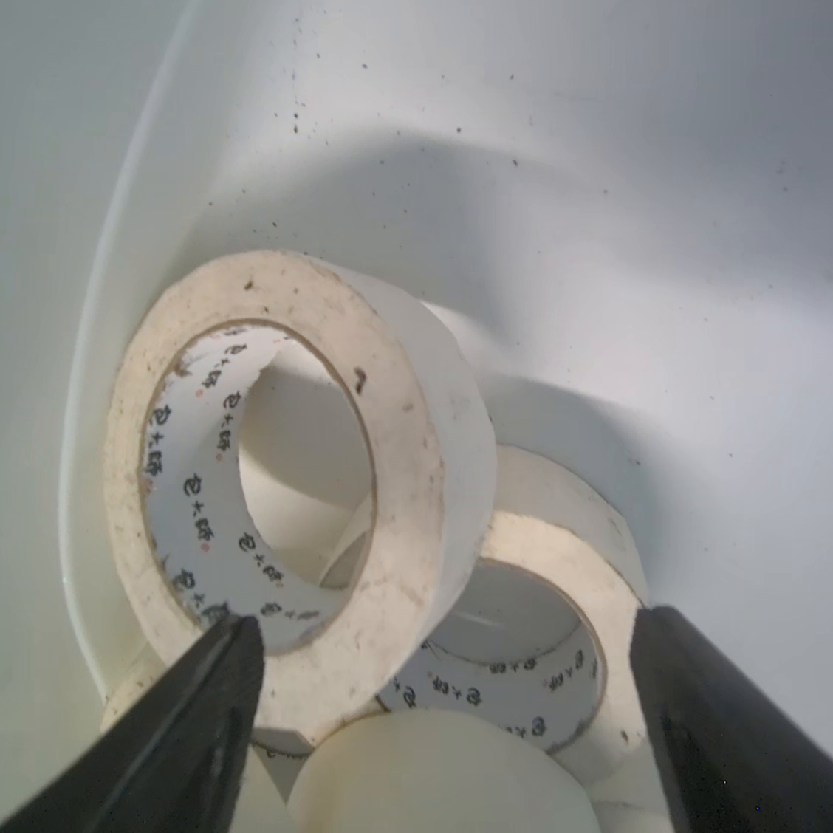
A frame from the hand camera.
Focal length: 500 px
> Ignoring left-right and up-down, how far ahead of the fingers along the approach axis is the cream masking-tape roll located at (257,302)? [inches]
The cream masking-tape roll located at (257,302): 2.2 inches.
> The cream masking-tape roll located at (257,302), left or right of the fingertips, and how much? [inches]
Looks like 1.8 inches left.
